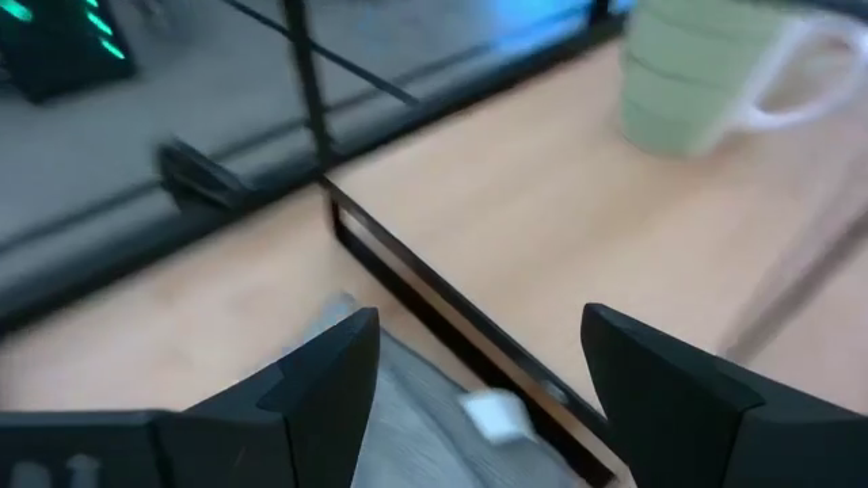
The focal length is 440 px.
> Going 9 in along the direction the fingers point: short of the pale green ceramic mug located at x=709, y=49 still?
no
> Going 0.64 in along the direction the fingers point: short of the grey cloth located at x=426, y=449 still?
yes
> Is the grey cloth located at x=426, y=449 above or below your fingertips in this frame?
below
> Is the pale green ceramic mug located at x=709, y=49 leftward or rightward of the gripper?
right
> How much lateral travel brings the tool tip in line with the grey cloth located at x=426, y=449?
15 mm to the left
